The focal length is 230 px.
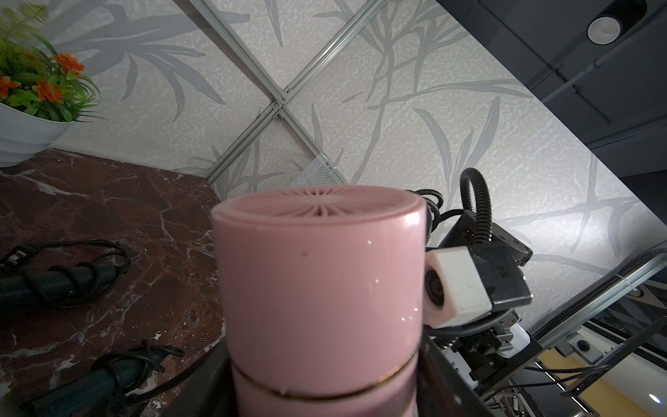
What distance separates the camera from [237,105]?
72.4 cm

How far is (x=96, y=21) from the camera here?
1.267ft

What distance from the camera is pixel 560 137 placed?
0.67 meters

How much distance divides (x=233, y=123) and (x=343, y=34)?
458 mm

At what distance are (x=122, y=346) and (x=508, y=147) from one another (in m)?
0.97

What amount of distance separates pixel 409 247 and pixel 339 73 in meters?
0.86

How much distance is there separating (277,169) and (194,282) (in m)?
0.45

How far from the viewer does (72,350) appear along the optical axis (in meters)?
0.29

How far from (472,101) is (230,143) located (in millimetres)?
810

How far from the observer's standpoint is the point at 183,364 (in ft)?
1.25

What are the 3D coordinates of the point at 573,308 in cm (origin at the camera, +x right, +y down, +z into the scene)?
(65.2, 25.6, 63.1)

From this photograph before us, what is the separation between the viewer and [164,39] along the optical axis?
469mm

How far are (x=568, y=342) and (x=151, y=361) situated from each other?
0.94m

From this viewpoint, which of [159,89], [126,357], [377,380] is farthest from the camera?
[159,89]

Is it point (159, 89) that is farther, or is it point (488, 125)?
point (488, 125)

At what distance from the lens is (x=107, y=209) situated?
17.77 inches

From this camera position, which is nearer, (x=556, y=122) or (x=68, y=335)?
(x=68, y=335)

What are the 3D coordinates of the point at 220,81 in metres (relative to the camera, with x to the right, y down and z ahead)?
(-0.298, -0.315, 0.623)

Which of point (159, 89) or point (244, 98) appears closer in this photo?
point (159, 89)

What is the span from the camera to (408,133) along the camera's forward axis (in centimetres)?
75.6

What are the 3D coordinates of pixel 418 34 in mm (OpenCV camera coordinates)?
(281, -525, 756)

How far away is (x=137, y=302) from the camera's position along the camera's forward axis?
1.270 feet

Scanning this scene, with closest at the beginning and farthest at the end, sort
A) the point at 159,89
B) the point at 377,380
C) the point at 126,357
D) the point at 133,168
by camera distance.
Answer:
the point at 377,380 → the point at 126,357 → the point at 159,89 → the point at 133,168
